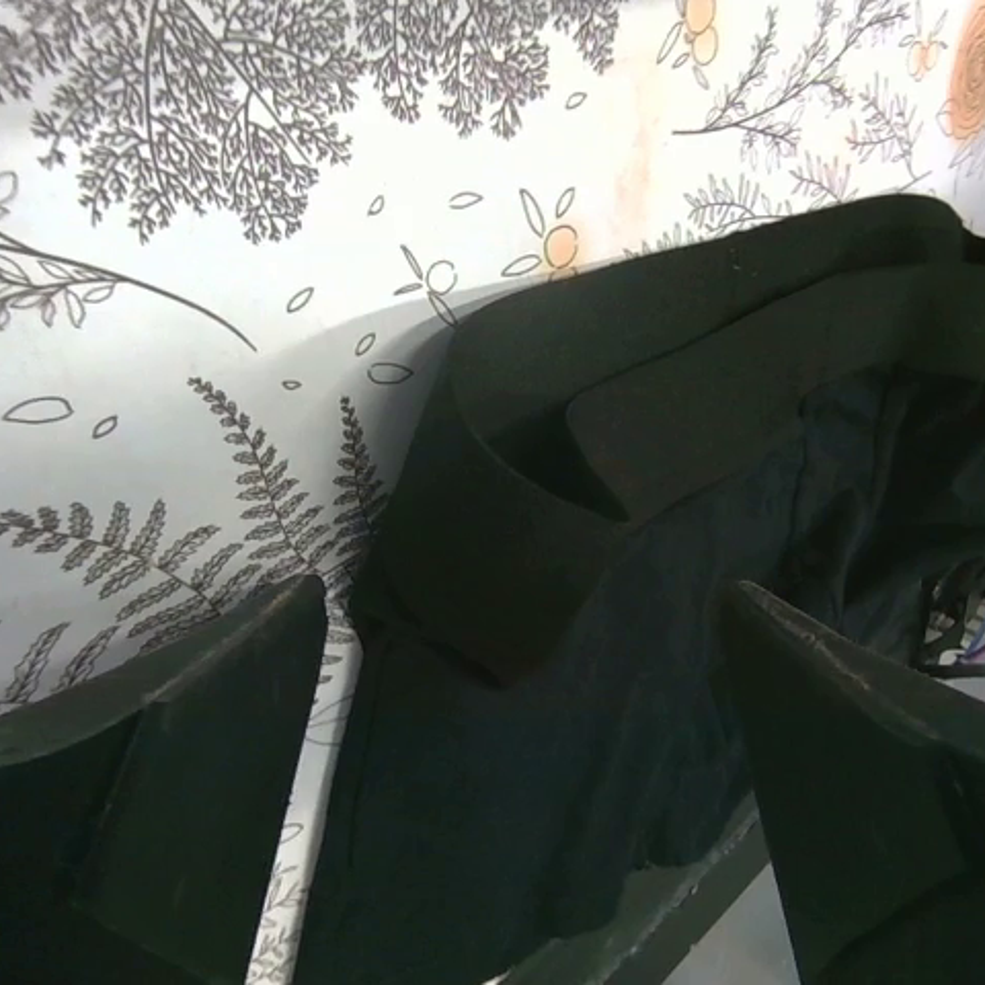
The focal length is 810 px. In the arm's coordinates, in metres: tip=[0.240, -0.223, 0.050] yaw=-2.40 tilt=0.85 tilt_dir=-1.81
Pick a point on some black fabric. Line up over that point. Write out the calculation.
Black fabric: pixel (559, 544)
Spot straight below the gripper: (520, 597)
Error right in the picture ≈ 0.000 m
Error up in the picture ≈ 0.015 m
Picture right, in the arm's axes = (cos(yaw), sin(yaw)) = (cos(-2.40), sin(-2.40)) = (-0.737, -0.675)
Picture up, in the arm's axes = (-sin(yaw), cos(yaw)) = (0.675, -0.737)
Move = error right × picture right + error up × picture up = 0.000 × (-0.737, -0.675) + 0.015 × (0.675, -0.737) = (0.010, -0.011) m
New position = tip + move = (0.240, -0.223) + (0.010, -0.011) = (0.250, -0.234) m
Length of the move = √(0.010² + (-0.011)²) = 0.015 m
Lined up to begin with (within 0.02 m)? 0.015 < 0.02, so yes
